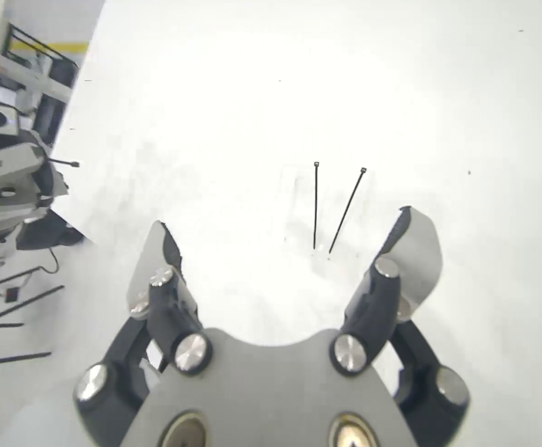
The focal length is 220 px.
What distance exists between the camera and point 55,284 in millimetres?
1823

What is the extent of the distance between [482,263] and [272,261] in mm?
204

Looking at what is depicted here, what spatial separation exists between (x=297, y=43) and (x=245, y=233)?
0.264 m

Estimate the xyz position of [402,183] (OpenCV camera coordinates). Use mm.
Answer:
(139, -42, 208)

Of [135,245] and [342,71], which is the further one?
[135,245]

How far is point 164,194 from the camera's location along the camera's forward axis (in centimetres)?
34.8

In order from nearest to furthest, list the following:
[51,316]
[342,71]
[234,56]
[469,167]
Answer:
[469,167], [342,71], [234,56], [51,316]

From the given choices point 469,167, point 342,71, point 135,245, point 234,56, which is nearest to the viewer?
point 469,167

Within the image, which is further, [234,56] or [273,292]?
[234,56]

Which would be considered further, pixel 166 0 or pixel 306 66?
pixel 166 0

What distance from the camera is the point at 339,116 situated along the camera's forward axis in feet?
0.776

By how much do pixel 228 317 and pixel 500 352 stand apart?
0.908 feet

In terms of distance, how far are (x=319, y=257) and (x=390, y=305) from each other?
17.5 centimetres

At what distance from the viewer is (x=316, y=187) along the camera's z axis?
0.243 m

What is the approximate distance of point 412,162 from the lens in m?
0.205

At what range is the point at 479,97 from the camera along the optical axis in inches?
7.17

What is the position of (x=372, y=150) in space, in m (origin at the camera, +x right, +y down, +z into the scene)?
(0.114, -0.081, 0.220)

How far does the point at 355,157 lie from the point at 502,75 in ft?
0.473

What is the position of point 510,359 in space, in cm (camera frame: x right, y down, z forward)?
(20.6, 11.6, 17.3)

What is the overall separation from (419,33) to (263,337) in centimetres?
38.7

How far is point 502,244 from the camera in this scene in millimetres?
175

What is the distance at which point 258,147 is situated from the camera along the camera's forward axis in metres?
0.280

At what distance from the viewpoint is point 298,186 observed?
0.254 meters
